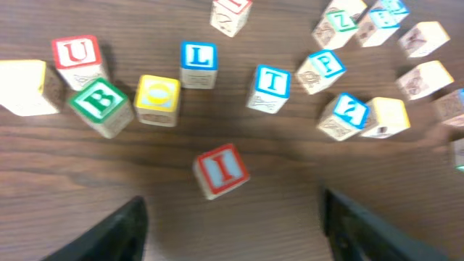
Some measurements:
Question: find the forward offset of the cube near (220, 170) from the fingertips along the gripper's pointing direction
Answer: 7.0 centimeters

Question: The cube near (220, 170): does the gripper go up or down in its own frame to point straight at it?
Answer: down

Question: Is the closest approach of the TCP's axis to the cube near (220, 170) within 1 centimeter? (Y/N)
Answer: N

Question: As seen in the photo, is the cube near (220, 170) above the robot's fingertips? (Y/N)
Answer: Y

